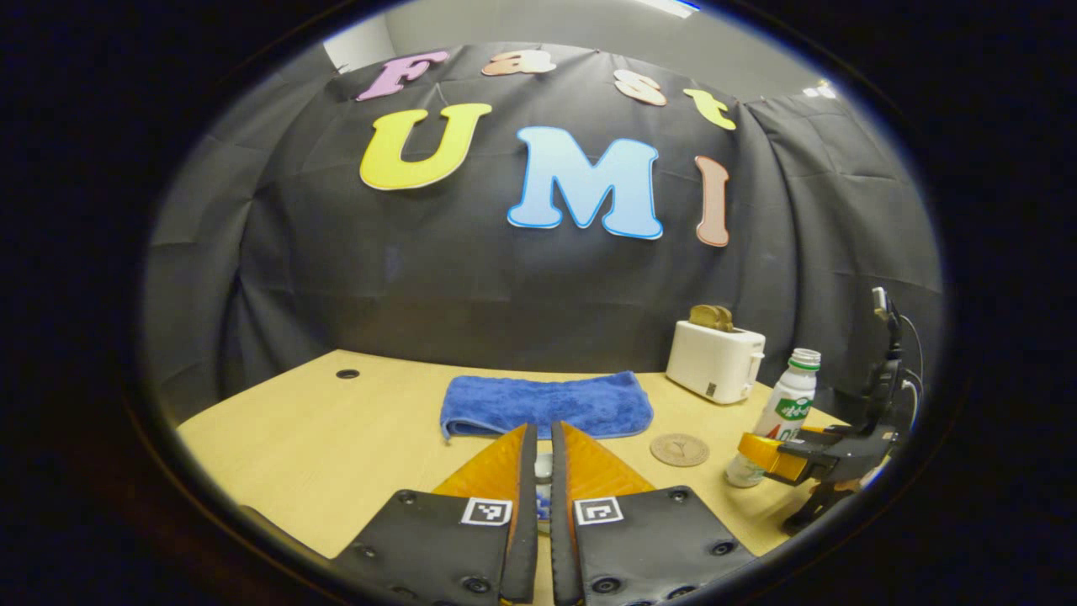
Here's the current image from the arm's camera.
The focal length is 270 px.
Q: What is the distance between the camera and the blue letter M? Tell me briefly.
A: Close to 61.4 centimetres.
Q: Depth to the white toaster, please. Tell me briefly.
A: About 47.2 centimetres.
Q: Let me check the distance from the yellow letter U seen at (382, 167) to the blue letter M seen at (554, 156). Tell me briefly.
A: Best guess: 47.1 centimetres.
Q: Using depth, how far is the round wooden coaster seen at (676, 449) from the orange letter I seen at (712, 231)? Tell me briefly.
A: Around 69.1 centimetres, point to point.
